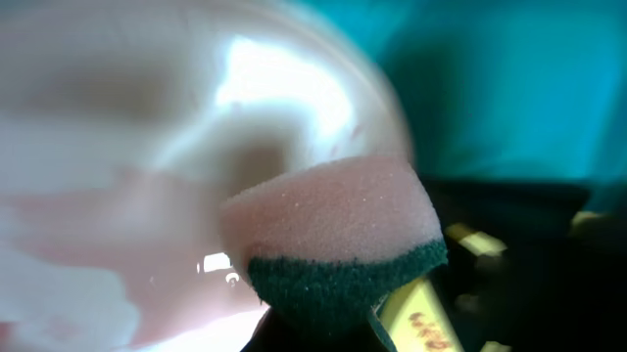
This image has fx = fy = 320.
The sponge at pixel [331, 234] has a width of 5 cm.
